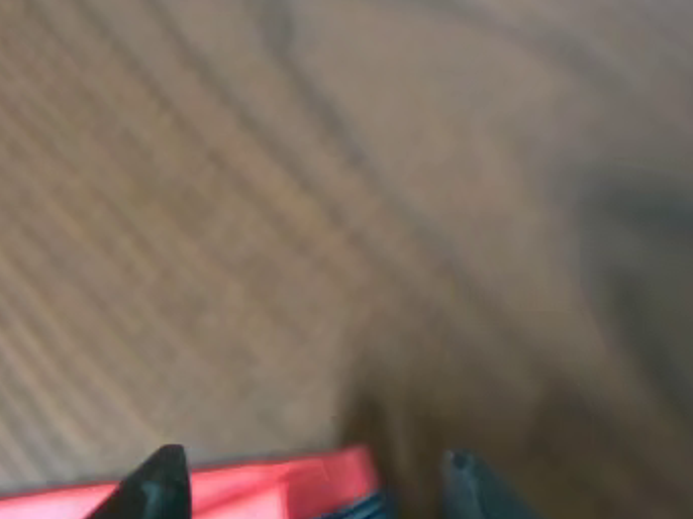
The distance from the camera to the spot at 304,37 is 19.1 centimetres.
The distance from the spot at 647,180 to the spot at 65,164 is 15.5 centimetres.
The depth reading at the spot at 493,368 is 15.7 centimetres.
